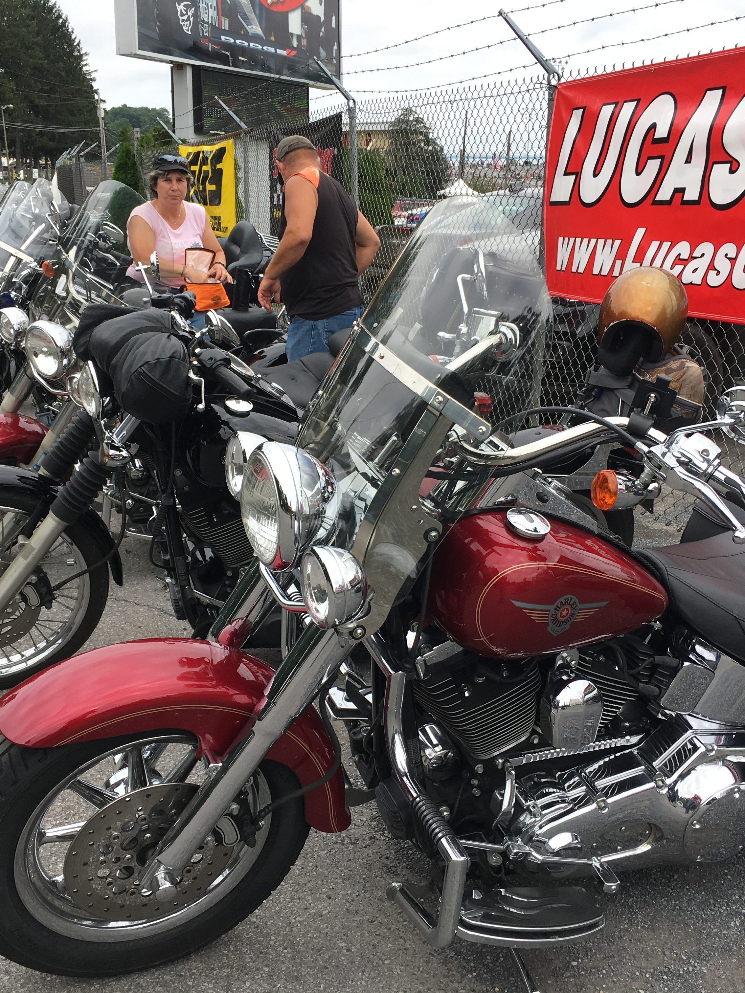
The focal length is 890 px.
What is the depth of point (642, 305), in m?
2.273
